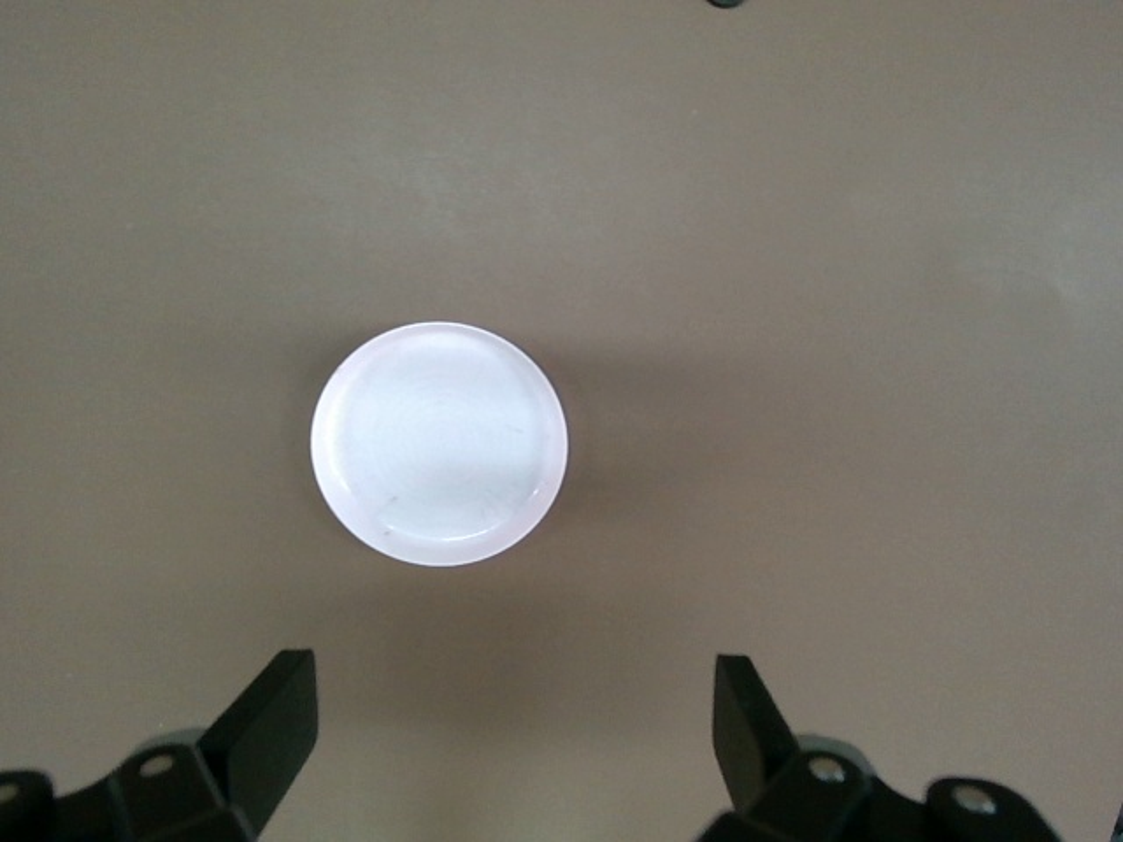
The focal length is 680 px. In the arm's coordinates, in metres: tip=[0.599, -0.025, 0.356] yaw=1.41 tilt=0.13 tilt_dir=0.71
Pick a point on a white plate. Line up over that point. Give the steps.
White plate: pixel (439, 425)
Spot straight below the gripper: (498, 409)
Offset right in the picture ~ -0.045 m
Offset up in the picture ~ -0.010 m
Picture right, in the arm's axes = (cos(yaw), sin(yaw)) = (cos(1.41), sin(1.41)) = (0.160, 0.987)
Picture up, in the arm's axes = (-sin(yaw), cos(yaw)) = (-0.987, 0.160)
Move = offset right * picture right + offset up * picture up = -0.045 * (0.160, 0.987) + (-0.010) * (-0.987, 0.160) = (0.003, -0.046) m
Target = tip + move = (0.599, -0.025) + (0.003, -0.046) = (0.602, -0.071) m
Length of the move = sqrt(0.003**2 + (-0.046)**2) = 0.046 m
Lined up before moving (within 0.02 m)? 0.046 >= 0.02, so no
